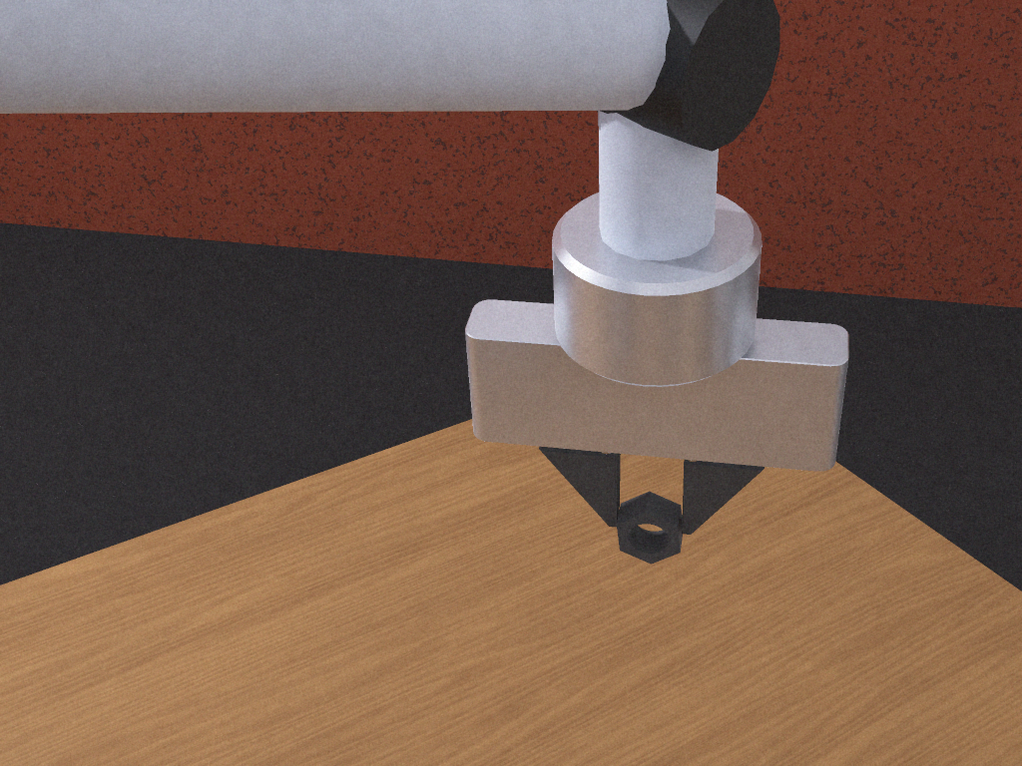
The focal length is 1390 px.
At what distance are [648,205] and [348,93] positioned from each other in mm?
157

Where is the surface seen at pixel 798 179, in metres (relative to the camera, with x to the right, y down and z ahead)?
(0.528, -0.375, 2.543)

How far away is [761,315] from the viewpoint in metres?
2.576

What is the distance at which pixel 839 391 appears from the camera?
509mm

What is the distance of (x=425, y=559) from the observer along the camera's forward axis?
36.92 inches

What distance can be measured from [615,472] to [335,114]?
211.5cm

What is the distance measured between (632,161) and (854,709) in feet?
1.618

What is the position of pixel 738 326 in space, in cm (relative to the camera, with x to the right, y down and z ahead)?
(8.0, -2.0, 49.0)

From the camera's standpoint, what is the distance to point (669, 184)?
1.512 ft

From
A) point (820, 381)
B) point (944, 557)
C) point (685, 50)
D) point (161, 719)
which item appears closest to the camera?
point (685, 50)

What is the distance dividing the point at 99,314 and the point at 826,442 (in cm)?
215.5

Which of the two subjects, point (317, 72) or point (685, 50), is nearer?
point (317, 72)

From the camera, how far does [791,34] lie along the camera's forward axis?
94.50 inches

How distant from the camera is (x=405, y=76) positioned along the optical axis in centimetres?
34.4

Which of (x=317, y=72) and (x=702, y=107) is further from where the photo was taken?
(x=702, y=107)

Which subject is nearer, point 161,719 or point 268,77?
point 268,77

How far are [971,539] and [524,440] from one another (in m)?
1.652

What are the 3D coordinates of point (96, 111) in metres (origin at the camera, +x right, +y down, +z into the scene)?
(-0.089, -0.058, 0.296)

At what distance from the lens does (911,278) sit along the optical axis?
2628 mm

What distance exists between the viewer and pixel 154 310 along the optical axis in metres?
2.512

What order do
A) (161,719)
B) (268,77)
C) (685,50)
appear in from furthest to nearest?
(161,719)
(685,50)
(268,77)

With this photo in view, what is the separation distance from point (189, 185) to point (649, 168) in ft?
7.704

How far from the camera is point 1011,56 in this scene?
238.0 cm
